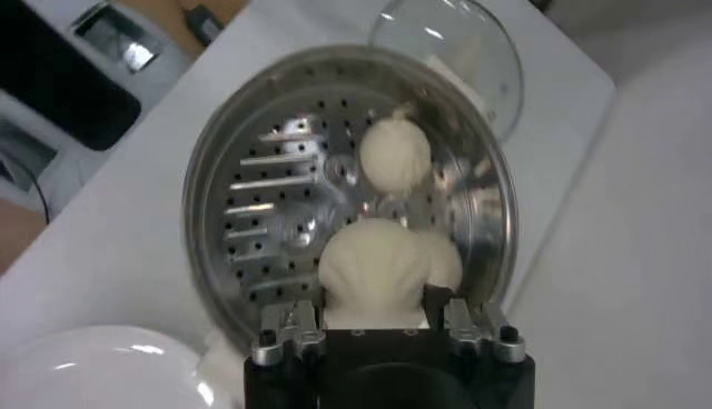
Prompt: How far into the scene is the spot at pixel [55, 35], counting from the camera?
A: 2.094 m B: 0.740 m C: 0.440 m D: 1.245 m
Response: B

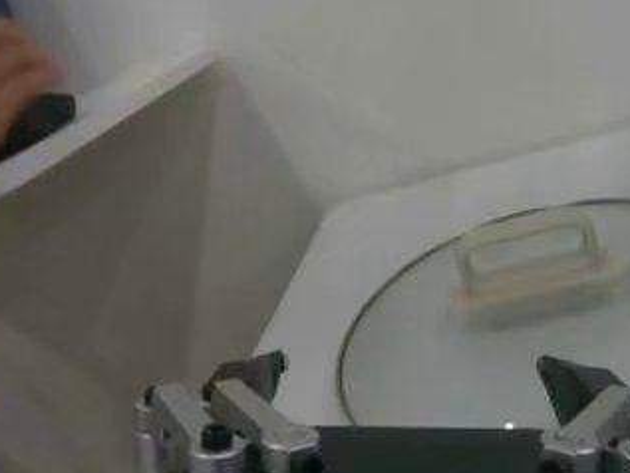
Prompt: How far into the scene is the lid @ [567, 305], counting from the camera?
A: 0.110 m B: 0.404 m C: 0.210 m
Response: B

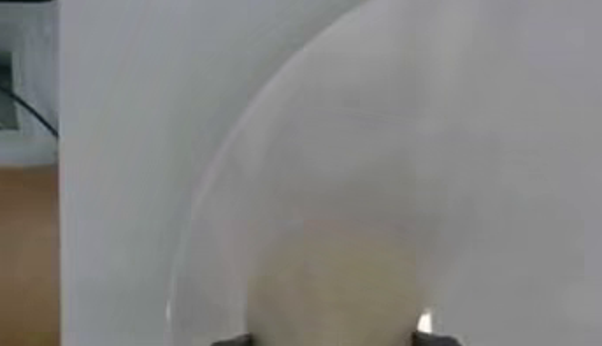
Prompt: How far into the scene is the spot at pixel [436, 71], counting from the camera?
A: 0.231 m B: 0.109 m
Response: A

